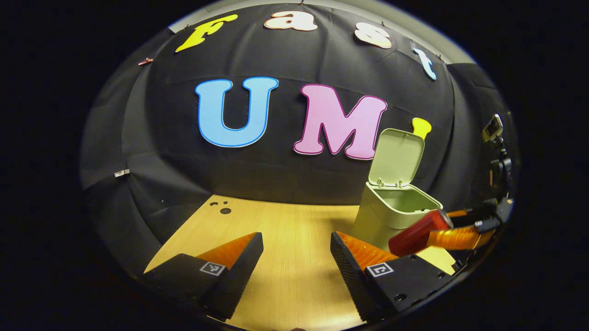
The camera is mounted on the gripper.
> Tell me the distance between the camera and the surface at x=242, y=139.
Roughly 51.1 cm
> If I'm looking through this camera, how far away is the surface at x=352, y=265?
Roughly 7.9 cm
> Let me know the depth of the surface at x=356, y=139.
Roughly 53.5 cm
> What margin of depth does the surface at x=384, y=173 have over the surface at x=346, y=240?
Roughly 27.0 cm
